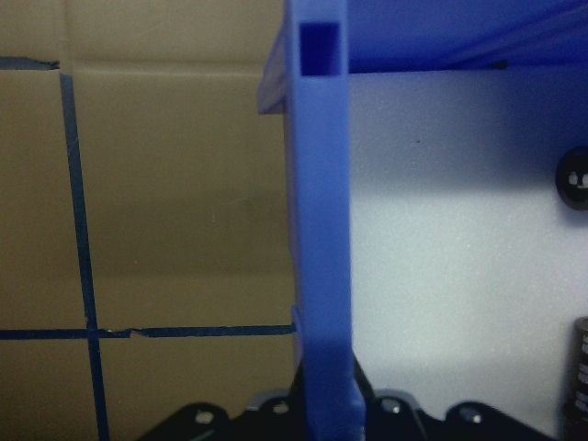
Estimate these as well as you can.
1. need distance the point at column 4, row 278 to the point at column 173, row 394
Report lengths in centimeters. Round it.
19 cm
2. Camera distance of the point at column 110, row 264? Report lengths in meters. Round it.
0.38 m
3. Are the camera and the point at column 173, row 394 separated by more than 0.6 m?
No
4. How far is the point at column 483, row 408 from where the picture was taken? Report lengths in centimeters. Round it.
11 cm
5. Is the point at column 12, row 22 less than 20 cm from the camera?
No
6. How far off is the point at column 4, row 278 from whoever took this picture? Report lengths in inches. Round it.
15 in
